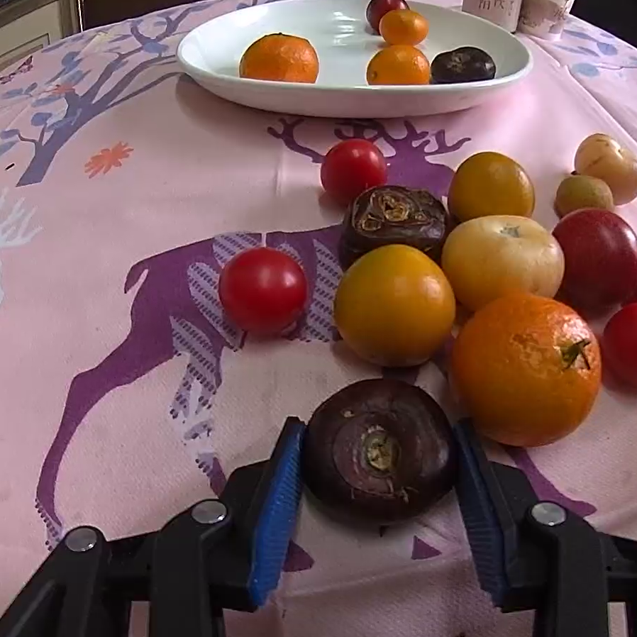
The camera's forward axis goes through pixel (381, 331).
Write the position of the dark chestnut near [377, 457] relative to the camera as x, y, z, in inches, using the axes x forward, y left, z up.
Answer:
(4.2, 0.0, -1.3)
